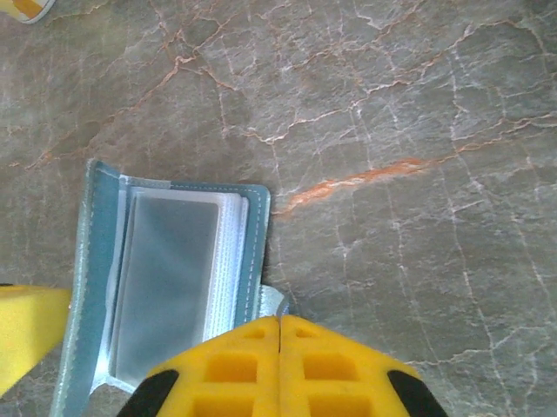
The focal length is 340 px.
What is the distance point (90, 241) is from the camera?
136mm

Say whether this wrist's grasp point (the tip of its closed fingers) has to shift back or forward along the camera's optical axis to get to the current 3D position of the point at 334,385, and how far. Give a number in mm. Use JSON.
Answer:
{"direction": "back", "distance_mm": 34}

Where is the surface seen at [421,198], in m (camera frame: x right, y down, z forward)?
(0.048, -0.002, 0.117)

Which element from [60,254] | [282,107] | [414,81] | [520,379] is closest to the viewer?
[520,379]

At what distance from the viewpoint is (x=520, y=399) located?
9.9cm

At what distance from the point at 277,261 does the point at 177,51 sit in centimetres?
12.4

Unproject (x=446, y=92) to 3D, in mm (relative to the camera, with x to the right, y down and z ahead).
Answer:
(57, -39, 117)

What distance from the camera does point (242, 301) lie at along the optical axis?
139mm

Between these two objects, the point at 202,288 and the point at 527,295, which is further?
the point at 202,288

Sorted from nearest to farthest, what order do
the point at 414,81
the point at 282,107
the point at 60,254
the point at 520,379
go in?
the point at 520,379
the point at 414,81
the point at 282,107
the point at 60,254

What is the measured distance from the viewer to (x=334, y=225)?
131 mm

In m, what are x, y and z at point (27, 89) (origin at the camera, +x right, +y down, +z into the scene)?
(-0.189, -0.087, 0.250)

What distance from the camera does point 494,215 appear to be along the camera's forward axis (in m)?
0.106

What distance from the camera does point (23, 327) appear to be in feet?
0.387

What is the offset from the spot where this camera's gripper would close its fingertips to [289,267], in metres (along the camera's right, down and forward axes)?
(0.003, -0.010, 0.044)

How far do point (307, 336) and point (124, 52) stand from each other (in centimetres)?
19.9

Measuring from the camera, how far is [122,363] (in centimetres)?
15.3

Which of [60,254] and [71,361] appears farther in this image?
[60,254]

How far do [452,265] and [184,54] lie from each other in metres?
0.160

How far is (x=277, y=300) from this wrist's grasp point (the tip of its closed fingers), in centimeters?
4.4

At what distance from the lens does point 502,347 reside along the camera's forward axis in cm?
10.2

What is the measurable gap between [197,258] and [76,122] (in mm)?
146

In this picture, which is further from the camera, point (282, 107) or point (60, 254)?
point (60, 254)

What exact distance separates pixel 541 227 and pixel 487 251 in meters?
0.016

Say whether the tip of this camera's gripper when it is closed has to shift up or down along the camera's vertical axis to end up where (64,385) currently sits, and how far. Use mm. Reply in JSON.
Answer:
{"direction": "down", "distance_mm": 34}

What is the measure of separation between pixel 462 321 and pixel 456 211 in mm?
35

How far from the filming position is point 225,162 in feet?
0.518
